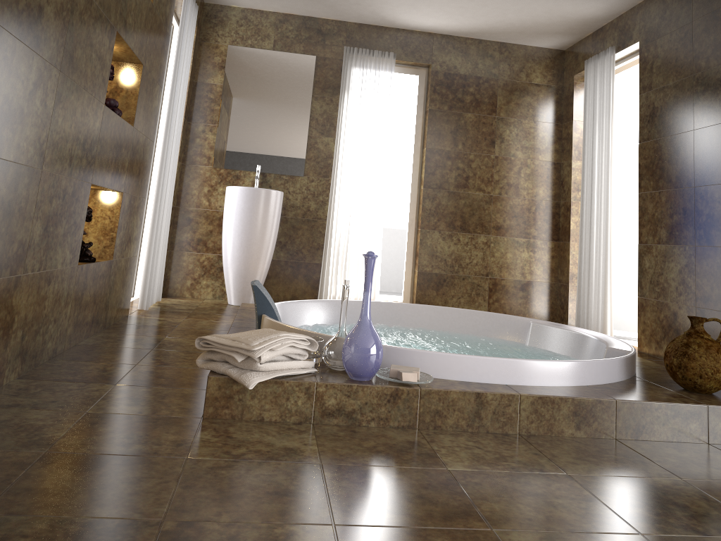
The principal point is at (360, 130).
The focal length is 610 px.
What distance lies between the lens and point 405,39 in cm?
554

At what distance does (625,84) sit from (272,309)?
157 inches

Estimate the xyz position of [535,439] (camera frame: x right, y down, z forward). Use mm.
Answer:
(553, 976, 1924)

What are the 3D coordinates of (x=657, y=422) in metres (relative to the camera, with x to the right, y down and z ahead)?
(0.99, 0.97, 2.03)

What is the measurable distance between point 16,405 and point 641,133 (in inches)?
159

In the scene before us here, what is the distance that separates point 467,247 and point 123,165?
314 cm

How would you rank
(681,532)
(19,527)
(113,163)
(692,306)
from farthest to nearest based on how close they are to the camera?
(692,306) > (113,163) > (681,532) > (19,527)

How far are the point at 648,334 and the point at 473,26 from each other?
277 cm

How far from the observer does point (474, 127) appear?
216 inches

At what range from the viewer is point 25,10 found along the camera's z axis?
6.08 ft

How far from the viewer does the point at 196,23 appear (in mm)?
4726

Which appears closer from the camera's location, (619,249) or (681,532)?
(681,532)

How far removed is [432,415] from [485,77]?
402 centimetres

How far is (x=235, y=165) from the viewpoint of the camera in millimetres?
5130

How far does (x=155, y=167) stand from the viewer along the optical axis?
4.82 metres

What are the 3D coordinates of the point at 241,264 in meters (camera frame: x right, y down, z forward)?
(-0.90, 1.02, 4.62)

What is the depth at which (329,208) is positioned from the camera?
5.14 metres

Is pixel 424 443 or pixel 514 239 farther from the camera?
pixel 514 239

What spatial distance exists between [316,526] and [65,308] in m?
1.74

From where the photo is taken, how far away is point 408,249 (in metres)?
5.33

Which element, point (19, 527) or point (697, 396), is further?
point (697, 396)

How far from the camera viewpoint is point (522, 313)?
5.27m

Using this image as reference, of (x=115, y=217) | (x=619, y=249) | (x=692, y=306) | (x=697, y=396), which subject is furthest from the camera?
(x=619, y=249)
